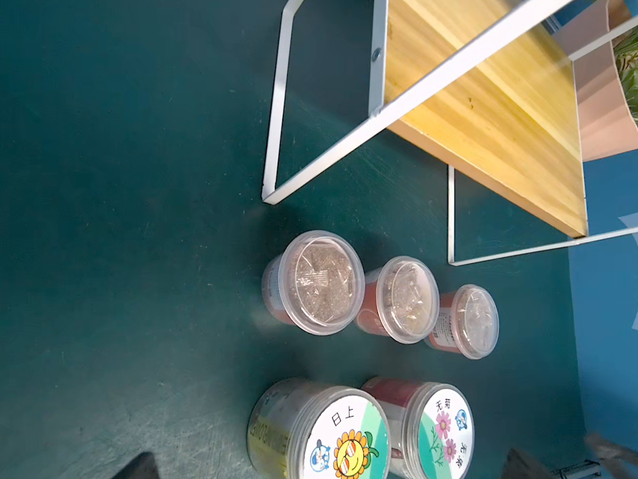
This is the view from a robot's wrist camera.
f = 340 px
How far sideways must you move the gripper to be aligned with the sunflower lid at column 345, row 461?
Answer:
1.0 centimeters right
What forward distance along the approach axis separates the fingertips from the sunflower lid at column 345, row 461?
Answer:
Roughly 8.7 centimeters
